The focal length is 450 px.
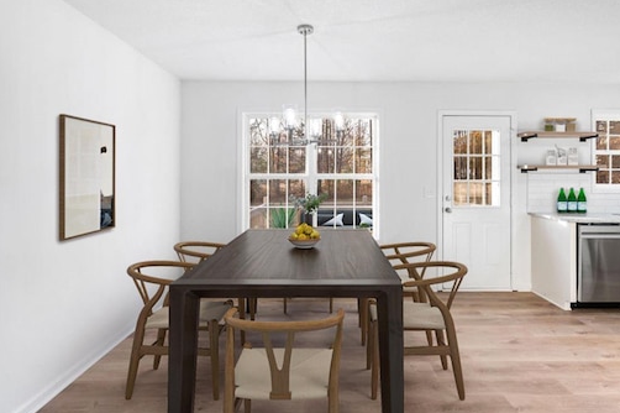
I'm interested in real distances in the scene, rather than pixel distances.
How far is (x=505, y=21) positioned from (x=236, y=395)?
2.99m

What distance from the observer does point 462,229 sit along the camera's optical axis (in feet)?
16.9

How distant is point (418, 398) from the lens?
2.69m

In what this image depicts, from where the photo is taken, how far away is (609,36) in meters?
3.41

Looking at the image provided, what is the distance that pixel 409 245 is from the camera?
3891 millimetres

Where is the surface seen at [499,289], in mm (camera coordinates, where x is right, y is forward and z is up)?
(2220, 5156, -972)

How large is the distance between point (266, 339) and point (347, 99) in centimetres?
383

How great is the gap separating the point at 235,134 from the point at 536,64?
10.8ft

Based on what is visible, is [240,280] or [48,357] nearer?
[240,280]

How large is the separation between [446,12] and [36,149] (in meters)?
2.73

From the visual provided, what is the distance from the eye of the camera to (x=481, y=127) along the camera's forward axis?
16.8 feet

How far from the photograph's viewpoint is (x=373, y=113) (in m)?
5.14

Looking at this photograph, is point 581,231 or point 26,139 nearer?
point 26,139

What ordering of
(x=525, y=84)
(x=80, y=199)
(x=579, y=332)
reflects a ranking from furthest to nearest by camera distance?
(x=525, y=84) > (x=579, y=332) > (x=80, y=199)

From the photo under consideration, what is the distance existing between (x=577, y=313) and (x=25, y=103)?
16.0ft

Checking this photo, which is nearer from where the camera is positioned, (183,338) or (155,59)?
(183,338)

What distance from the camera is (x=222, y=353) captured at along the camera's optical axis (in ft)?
11.1

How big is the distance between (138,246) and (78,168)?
1213 millimetres

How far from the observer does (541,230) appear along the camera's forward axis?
16.1 ft

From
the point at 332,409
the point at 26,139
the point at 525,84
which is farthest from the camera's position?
the point at 525,84

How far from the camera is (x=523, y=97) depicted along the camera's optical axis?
507 cm

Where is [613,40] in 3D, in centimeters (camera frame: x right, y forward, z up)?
(249, 350, 136)

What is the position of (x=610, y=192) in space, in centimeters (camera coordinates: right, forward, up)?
(351, 504, 17)
